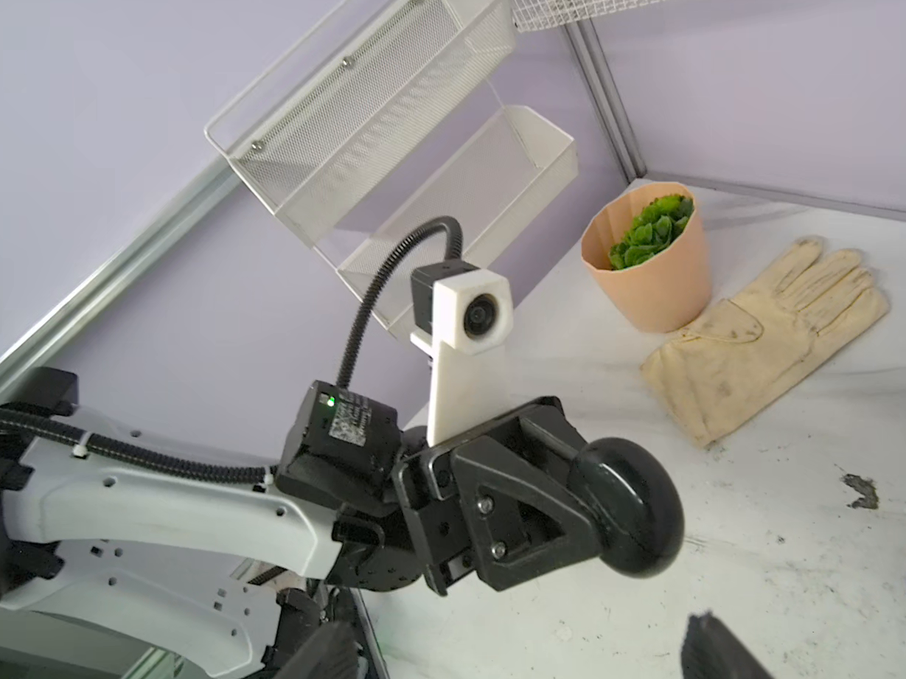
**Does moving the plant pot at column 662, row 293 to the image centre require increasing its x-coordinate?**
No.

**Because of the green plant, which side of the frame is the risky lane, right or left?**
Right.

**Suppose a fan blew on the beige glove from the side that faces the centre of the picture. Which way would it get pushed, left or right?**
Right.

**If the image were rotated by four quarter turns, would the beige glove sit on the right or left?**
Right.

